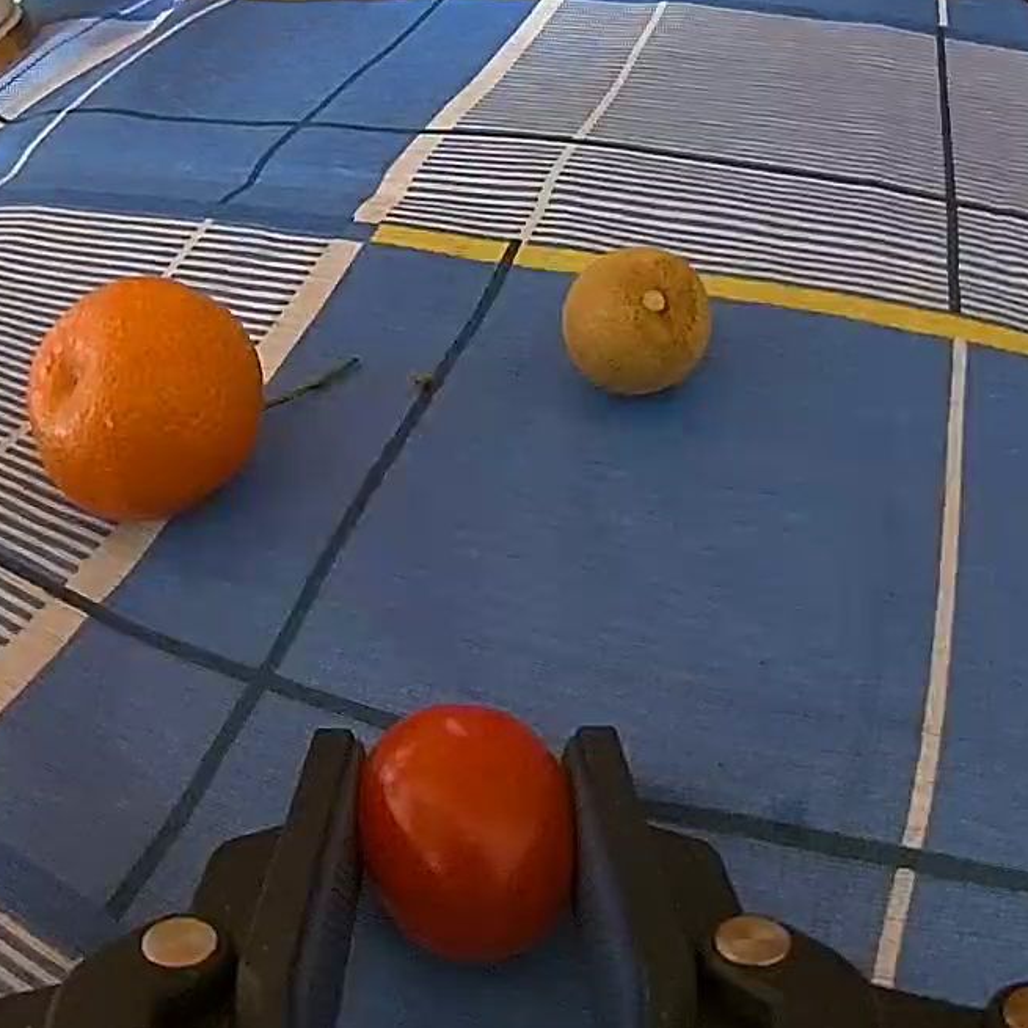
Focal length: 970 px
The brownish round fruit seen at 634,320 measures 2.6 centimetres across.
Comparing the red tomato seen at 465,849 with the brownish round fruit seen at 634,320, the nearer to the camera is the red tomato.
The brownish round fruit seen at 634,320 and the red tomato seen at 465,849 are 9.3 centimetres apart.
